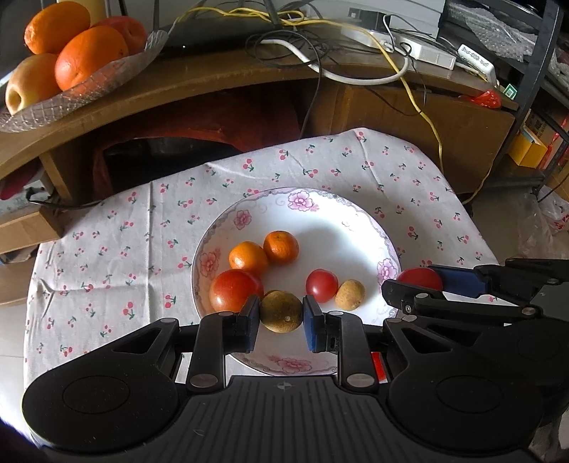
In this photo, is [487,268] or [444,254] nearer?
[487,268]

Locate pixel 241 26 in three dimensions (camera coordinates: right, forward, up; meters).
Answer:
(-0.065, 0.307, 0.329)

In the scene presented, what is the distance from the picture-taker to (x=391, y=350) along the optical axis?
8.1cm

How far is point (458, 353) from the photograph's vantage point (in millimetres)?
63

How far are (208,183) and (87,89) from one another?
0.19 m

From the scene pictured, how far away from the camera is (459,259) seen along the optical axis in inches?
10.51

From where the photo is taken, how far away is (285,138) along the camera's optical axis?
42.9 cm

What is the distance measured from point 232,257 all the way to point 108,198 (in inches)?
8.60

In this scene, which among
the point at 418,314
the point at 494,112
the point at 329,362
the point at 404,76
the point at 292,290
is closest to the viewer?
the point at 418,314

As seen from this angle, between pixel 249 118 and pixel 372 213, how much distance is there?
0.23 meters

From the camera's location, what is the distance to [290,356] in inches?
7.85

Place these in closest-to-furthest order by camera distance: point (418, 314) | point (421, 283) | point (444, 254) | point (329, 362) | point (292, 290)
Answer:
1. point (418, 314)
2. point (421, 283)
3. point (329, 362)
4. point (292, 290)
5. point (444, 254)

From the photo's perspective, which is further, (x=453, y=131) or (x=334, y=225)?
(x=453, y=131)

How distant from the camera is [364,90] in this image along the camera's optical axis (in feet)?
1.00

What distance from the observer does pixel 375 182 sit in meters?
0.33

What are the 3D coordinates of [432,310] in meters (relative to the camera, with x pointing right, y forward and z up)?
(0.074, 0.115, -0.035)

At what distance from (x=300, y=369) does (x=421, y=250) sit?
0.624 ft

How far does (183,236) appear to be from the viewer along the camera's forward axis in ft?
0.91

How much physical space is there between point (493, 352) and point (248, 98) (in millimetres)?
435

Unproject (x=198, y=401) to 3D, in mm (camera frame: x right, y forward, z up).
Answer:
(-20, 52, -38)

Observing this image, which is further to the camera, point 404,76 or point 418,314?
point 404,76

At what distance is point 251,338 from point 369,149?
1.018 feet

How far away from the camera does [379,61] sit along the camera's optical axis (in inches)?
11.97
